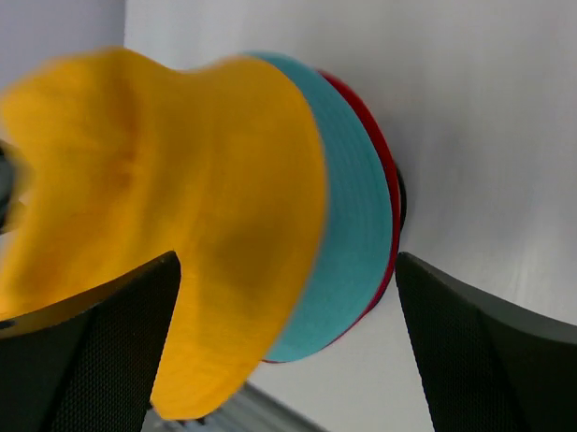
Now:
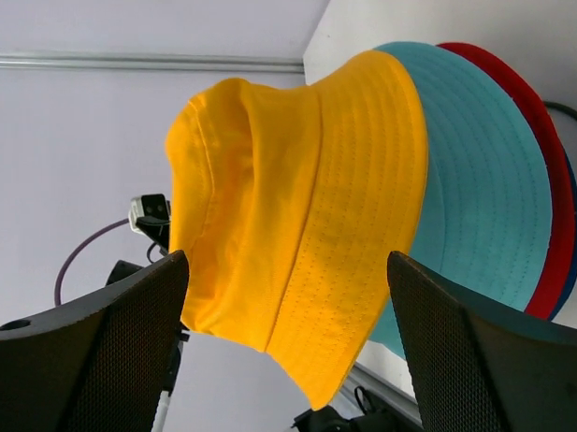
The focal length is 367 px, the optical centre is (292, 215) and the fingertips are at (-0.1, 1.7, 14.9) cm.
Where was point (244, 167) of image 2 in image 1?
[122, 173]
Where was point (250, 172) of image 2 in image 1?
[127, 180]
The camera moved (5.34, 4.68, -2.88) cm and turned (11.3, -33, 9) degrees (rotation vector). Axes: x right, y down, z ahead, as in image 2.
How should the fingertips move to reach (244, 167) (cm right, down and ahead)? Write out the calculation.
Match in image 1: (122, 173)
Lens distortion: small
With the camera's turn undone = (122, 173) rotated by (-11.3, 33, -9) degrees = (346, 257)
Shift in x = 346 - 244 = 102 px
Pixels from centre = 346 - 292 = 54 px
Depth = (focal length × move right - pixels from centre × move ahead) / shift = (367 × 5.34 - 54 × (-2.88)) / 102 = (1959.78 - (-155.52)) / 102 = 2115.3 / 102 = 20.7 cm
Right of the camera = (x - centre x) × depth / focal length = (244 - 292) × 20.7 / 367 = -2.7 cm
Down from the camera = (y - centre y) × depth / focal length = (167 - 215) × 20.7 / 367 = -2.7 cm
From the fingertips = (right, down, depth) - fingertips = (-2.7, -2.7, 20.7) - (-0.1, 1.7, 14.9) = (-2.6, -4.4, 5.8) cm
Between the fingers? no
